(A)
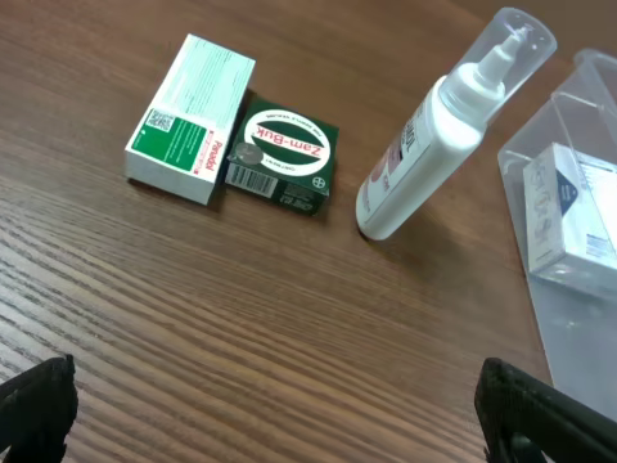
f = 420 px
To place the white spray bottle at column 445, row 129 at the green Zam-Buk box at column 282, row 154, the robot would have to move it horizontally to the left in the image.
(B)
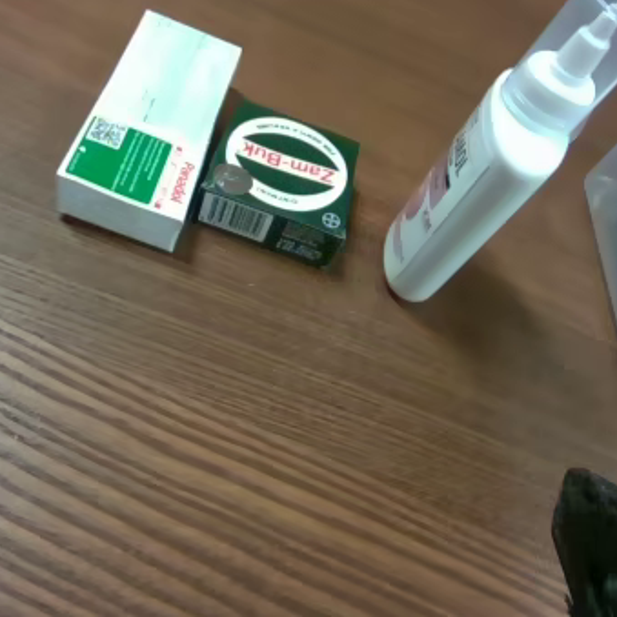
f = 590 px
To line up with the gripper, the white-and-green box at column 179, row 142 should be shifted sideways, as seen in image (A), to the right.
